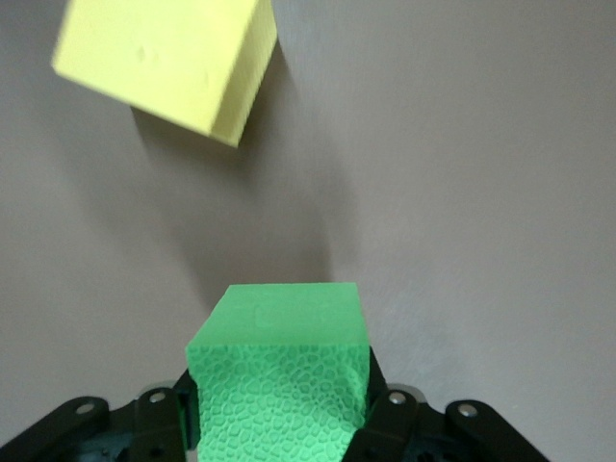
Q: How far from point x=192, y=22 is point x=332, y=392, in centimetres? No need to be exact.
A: 14
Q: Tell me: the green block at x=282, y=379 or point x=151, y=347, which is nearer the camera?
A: green block at x=282, y=379
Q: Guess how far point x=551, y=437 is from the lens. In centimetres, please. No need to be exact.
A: 23
